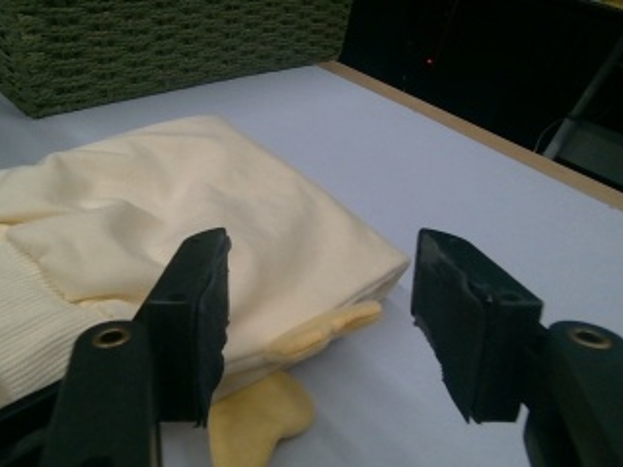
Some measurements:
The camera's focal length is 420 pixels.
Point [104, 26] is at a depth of 30 cm.
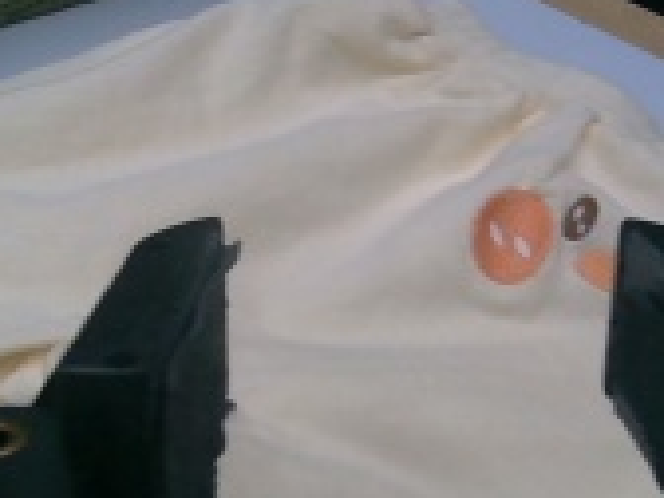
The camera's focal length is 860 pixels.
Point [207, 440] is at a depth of 8 cm.
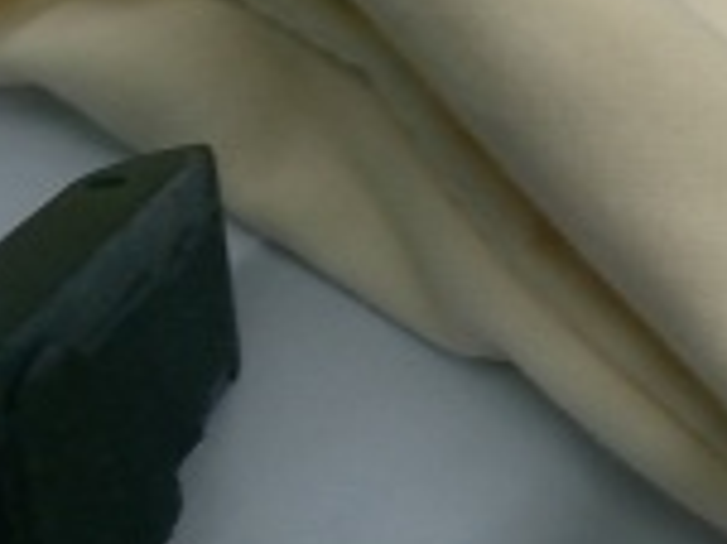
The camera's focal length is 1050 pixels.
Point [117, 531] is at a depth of 8 cm.
